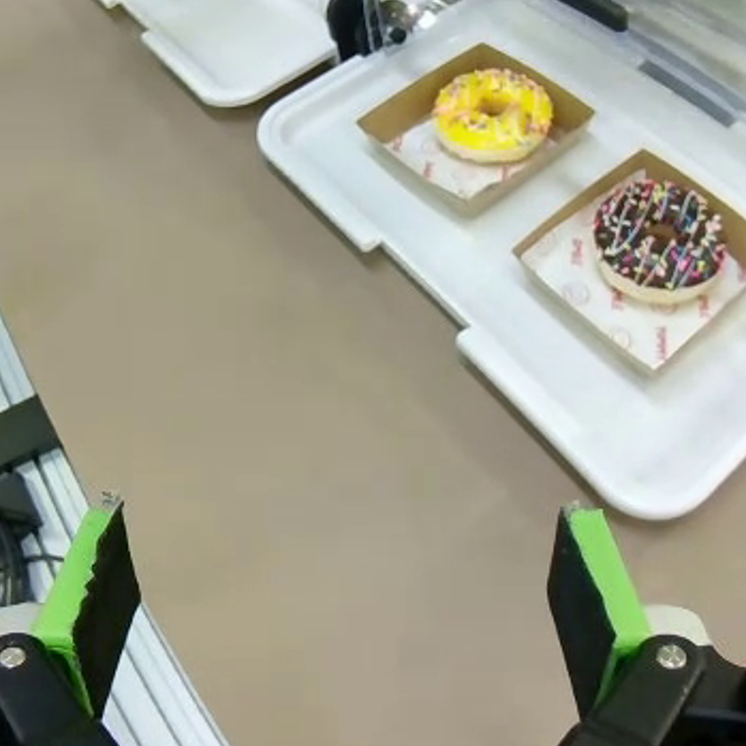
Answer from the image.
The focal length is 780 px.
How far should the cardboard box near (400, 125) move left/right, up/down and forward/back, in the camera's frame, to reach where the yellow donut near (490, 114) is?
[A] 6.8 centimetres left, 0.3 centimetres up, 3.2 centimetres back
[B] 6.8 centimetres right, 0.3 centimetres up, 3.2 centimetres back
B
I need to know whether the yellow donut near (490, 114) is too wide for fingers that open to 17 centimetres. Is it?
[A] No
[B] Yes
A
